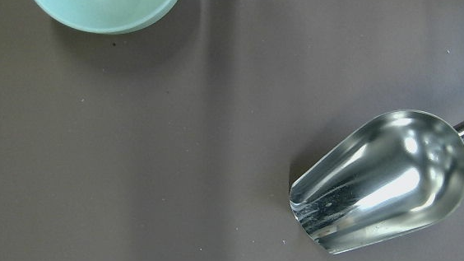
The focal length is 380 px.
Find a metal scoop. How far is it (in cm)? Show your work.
Location: (396, 176)
Edges: (394, 111), (433, 223)
Size in pixels = √((433 − 394)² + (223 − 111)²) = 119 px
Physical size ≈ 9.6 cm
Depth = focal length × physical size ÷ size in pixels = 380 × 9.6 ÷ 119 = 30.7 cm
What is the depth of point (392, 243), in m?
0.341
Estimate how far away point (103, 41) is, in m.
0.345
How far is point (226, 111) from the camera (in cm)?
34.4
